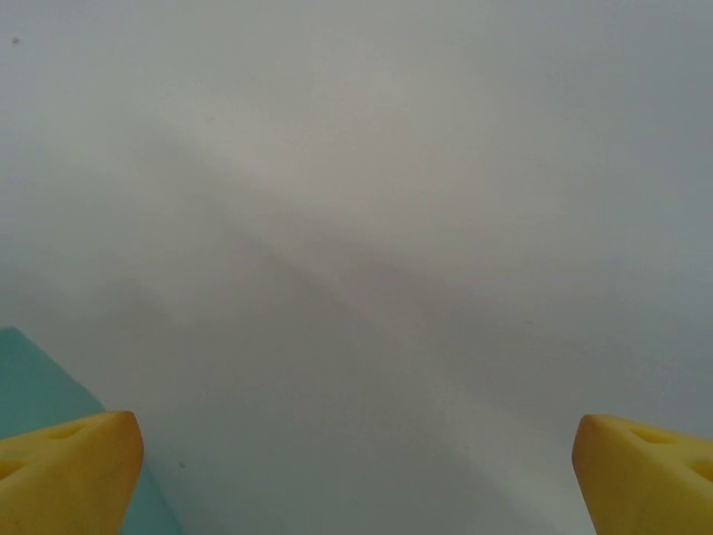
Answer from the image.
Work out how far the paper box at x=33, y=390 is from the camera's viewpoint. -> 207 mm.
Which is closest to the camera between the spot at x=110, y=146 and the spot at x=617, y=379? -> The spot at x=617, y=379.
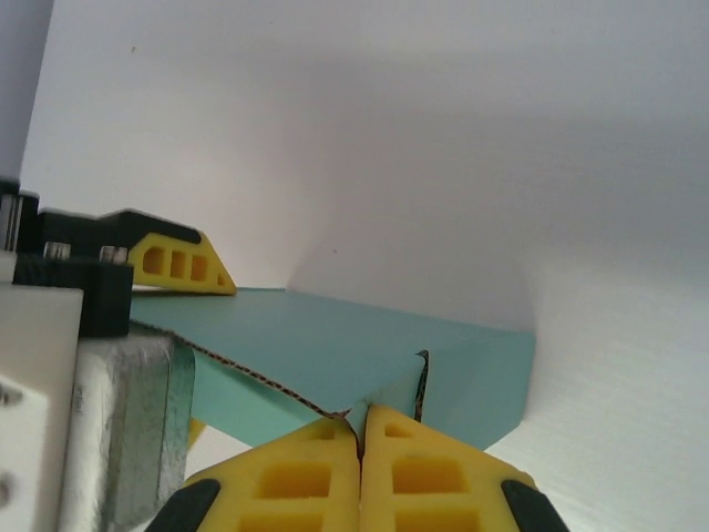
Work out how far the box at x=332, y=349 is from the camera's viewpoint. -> 119 mm.
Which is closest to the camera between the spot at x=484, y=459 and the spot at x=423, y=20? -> The spot at x=484, y=459.
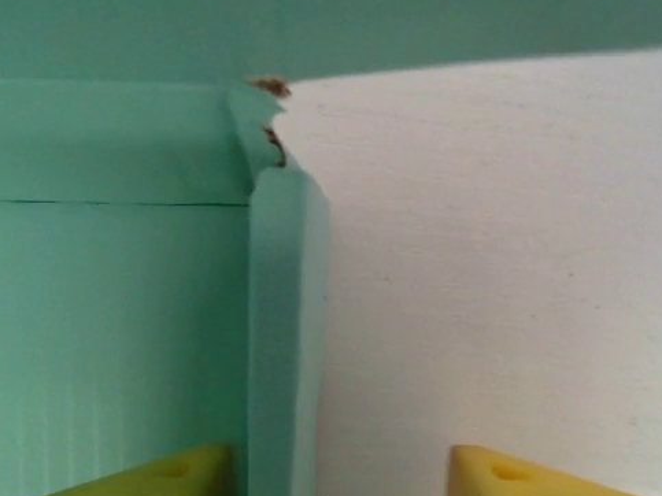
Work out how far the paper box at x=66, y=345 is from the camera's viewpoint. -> 96 mm.
